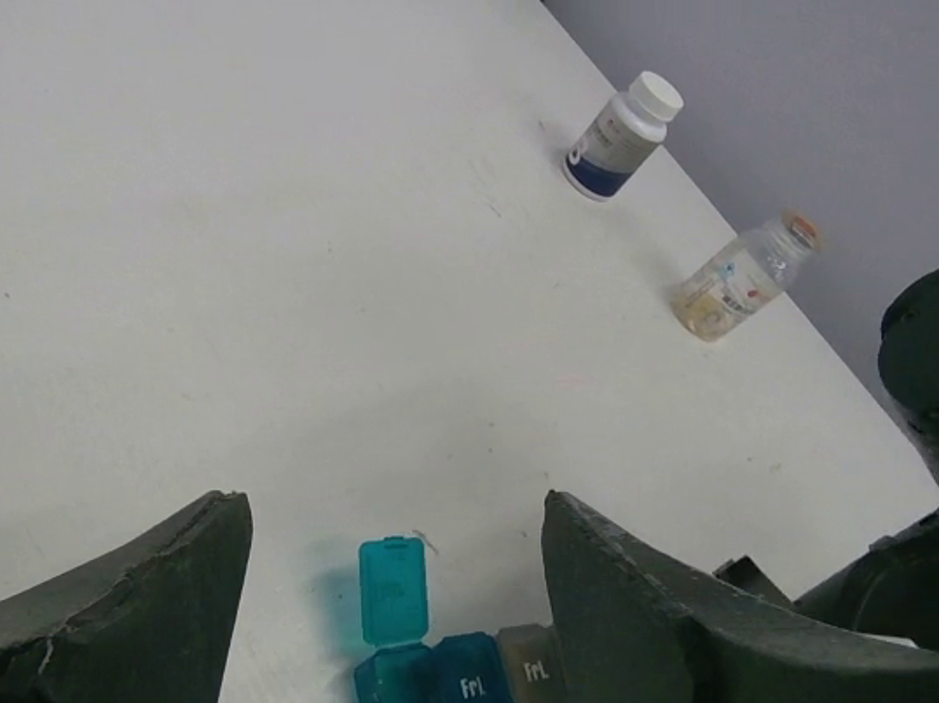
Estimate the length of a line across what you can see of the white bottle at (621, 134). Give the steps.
Actual size ≈ 4.8 cm
Endpoints: (599, 114), (647, 157)
Size in the image = √((647 − 599)² + (157 − 114)²) = 64 px
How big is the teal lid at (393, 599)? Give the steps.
Actual size ≈ 4.0 cm
Endpoints: (391, 537), (396, 644)
Size in the image = √((396 − 391)² + (644 − 537)²) = 107 px
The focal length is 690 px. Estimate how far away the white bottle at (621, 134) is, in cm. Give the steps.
Depth = focal length × actual size ÷ size in the image = 690 × 4.8 ÷ 64 = 51.8 cm
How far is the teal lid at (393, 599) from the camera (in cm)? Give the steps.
Depth = focal length × actual size ÷ size in the image = 690 × 4.0 ÷ 107 = 25.8 cm
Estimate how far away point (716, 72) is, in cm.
64.9
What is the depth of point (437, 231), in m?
0.435
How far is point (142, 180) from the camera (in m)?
0.349
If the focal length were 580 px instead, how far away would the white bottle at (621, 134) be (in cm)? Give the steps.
Depth = focal length × actual size ÷ size in the image = 580 × 4.8 ÷ 64 = 43.5 cm
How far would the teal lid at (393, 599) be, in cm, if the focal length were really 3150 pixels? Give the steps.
Depth = focal length × actual size ÷ size in the image = 3150 × 4.0 ÷ 107 = 117.8 cm
